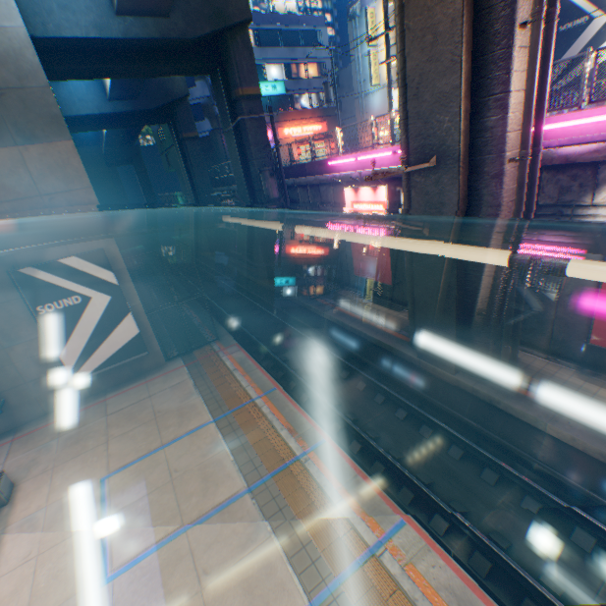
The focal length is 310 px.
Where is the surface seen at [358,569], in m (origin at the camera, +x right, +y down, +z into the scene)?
(1.04, 5.01, 5.91)

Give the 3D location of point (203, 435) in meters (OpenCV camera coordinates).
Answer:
(-3.05, 4.08, 9.72)

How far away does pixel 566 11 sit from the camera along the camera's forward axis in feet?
53.3

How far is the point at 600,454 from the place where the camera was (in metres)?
7.18

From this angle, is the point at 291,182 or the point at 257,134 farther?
the point at 291,182

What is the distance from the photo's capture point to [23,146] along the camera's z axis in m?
9.97

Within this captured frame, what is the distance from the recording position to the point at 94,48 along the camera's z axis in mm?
13645

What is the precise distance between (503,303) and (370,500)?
6.50 m

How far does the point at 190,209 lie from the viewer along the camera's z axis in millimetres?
4751

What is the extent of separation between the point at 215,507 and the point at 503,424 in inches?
321

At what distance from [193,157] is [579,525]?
3261 centimetres

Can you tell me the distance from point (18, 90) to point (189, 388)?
10879mm

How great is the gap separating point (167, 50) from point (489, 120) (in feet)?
51.2

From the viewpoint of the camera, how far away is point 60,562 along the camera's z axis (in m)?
7.02

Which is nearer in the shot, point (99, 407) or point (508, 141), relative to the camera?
point (508, 141)

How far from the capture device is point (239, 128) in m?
17.9

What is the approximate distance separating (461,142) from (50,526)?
1376 cm

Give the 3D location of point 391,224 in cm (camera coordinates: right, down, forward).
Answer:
(61, -54, 214)

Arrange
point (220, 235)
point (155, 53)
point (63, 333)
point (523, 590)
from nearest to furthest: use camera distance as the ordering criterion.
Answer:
point (523, 590)
point (63, 333)
point (155, 53)
point (220, 235)

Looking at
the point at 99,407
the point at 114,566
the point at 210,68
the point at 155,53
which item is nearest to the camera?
the point at 114,566

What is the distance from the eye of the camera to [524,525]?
7.11 metres

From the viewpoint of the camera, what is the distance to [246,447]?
9.04m
